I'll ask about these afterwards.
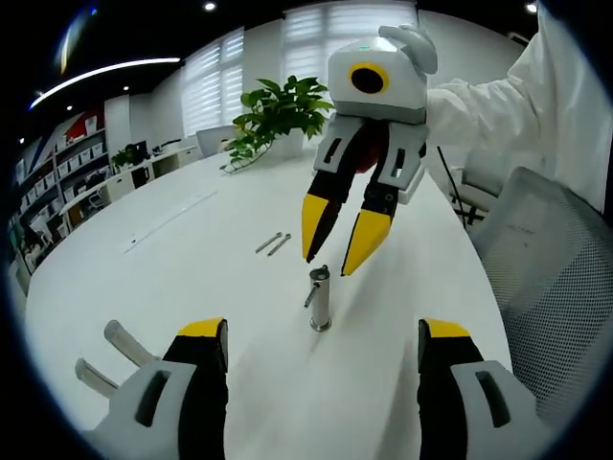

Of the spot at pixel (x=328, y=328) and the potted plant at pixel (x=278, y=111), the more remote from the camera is the potted plant at pixel (x=278, y=111).
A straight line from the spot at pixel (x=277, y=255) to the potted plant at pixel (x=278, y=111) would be 24.2 inches long.
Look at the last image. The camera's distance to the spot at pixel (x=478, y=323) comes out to 5.9 inches.
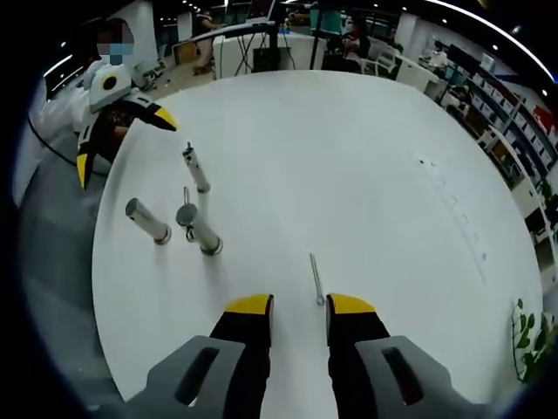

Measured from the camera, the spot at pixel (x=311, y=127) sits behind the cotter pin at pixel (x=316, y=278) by 4.8 inches.
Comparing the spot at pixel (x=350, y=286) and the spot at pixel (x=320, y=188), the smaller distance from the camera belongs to the spot at pixel (x=350, y=286).
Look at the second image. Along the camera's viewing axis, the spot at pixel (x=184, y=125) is 11.3 inches out.
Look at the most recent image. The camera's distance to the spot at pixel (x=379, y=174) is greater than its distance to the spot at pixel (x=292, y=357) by 4.6 inches.
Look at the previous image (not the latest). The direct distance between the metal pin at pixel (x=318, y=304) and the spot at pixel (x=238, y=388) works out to 3.7 inches.
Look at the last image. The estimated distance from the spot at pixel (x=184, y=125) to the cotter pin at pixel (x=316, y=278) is 13.7 inches.
